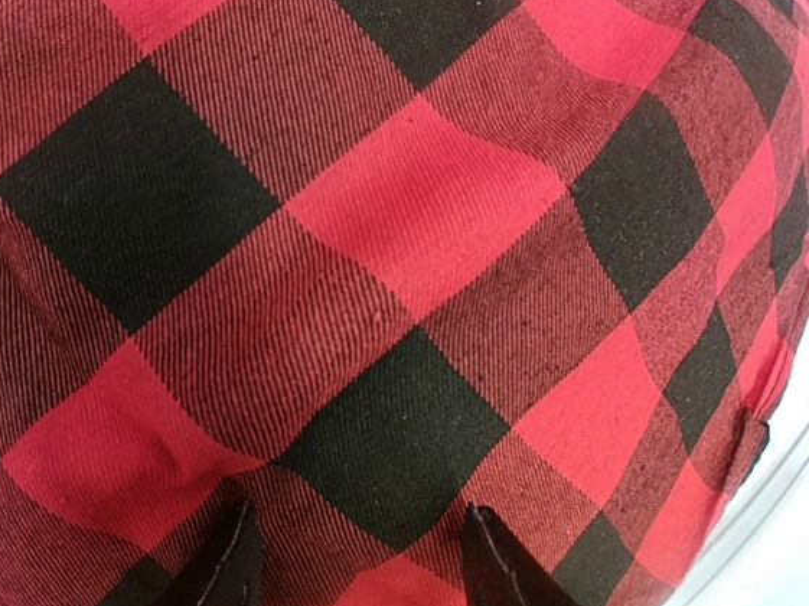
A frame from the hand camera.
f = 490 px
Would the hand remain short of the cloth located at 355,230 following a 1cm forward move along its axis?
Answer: yep
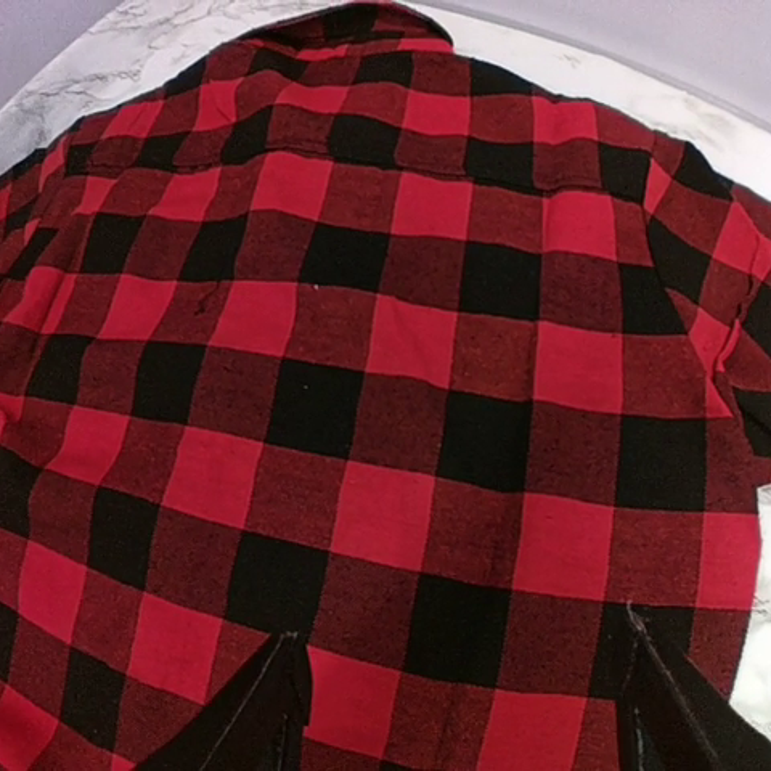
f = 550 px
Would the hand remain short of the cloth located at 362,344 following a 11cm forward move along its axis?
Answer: yep
